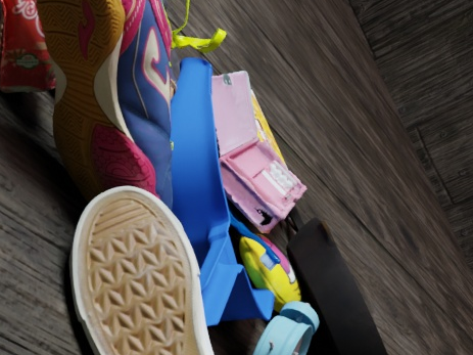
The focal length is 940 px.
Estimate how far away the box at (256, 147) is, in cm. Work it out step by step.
Edge pixels: (212, 77), (286, 218)
Actual span ≈ 18.0 cm
Span in the image = sqrt((286 - 212)^2 + (218 - 77)^2) = 159 px
Distance from the camera = focal length * actual span / span in the image = 940 * 18.0 / 159 = 106.4 cm
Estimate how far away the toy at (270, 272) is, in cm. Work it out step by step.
Edge pixels: (242, 236), (282, 309)
Actual span ≈ 8.6 cm
Span in the image = sqrt((282 - 242)^2 + (309 - 236)^2) = 83 px
Distance from the camera = focal length * actual span / span in the image = 940 * 8.6 / 83 = 97.4 cm
